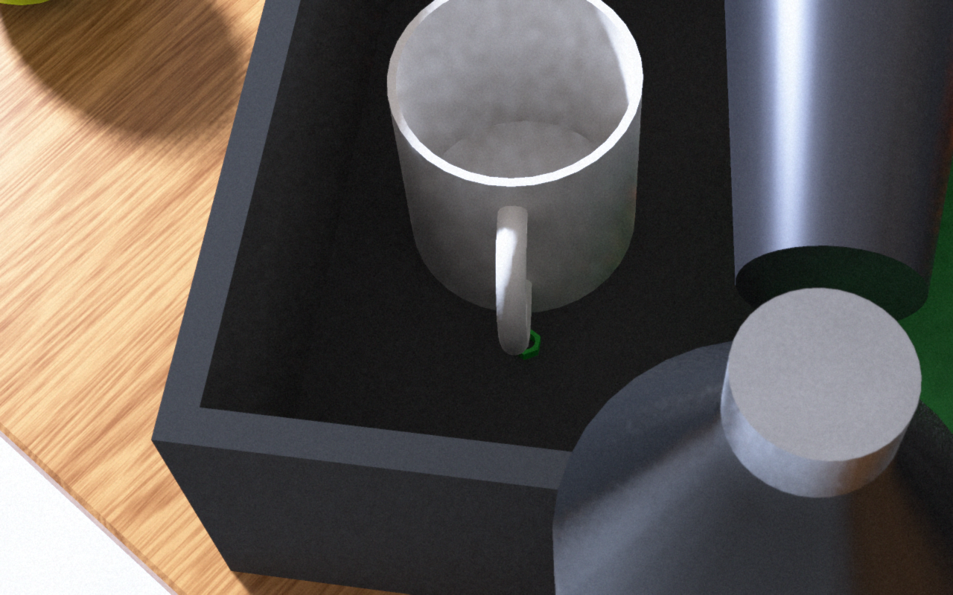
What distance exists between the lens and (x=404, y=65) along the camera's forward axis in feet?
1.854

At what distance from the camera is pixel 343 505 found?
19.43 inches

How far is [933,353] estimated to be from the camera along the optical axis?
590 mm

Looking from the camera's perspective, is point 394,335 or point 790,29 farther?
point 394,335

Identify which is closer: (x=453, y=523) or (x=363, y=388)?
(x=453, y=523)

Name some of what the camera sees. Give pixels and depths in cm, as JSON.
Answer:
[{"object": "cup", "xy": [839, 146], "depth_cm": 50.0}]

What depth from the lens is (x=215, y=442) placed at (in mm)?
467

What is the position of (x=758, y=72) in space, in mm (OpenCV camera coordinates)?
(90, -72, 526)

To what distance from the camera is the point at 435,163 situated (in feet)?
1.760

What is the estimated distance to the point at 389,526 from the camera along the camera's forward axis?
50.5 centimetres

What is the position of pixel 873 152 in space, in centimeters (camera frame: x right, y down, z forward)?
(12.1, -4.4, 49.9)

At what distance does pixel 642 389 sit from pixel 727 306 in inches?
11.22

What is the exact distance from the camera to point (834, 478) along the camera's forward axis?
0.258m

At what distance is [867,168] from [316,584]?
0.235m

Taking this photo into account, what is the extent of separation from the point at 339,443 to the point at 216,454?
3.6cm

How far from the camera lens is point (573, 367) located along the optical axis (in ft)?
1.967

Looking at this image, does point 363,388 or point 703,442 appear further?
point 363,388

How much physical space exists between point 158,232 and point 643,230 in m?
0.188
